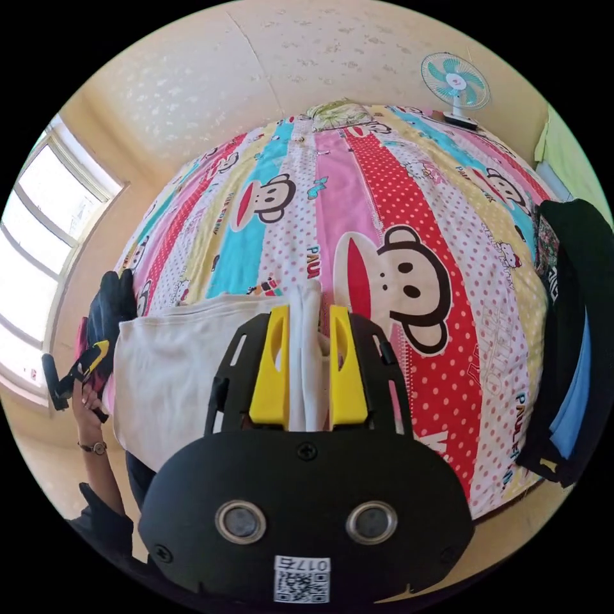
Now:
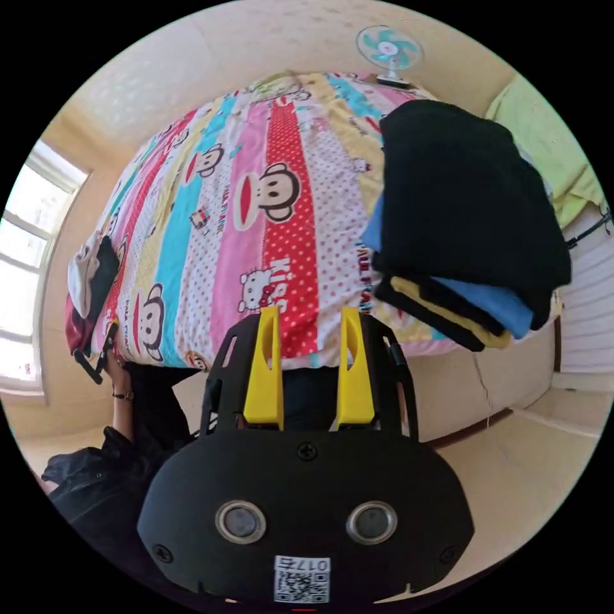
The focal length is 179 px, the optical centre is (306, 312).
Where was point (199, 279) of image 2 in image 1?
hidden
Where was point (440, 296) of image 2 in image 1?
out of view
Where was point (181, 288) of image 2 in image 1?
hidden
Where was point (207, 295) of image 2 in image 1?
hidden
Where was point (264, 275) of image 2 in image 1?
hidden
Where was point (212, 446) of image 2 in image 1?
on the gripper
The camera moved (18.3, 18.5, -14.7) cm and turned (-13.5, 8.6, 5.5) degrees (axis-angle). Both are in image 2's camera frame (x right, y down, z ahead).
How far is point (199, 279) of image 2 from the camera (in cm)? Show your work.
Same point in image 1: hidden, so can't triangulate
Depth by eye ≈ 37.2 cm
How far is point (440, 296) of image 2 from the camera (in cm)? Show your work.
Same point in image 1: out of view, so can't triangulate
Depth by eye ≈ 19.7 cm
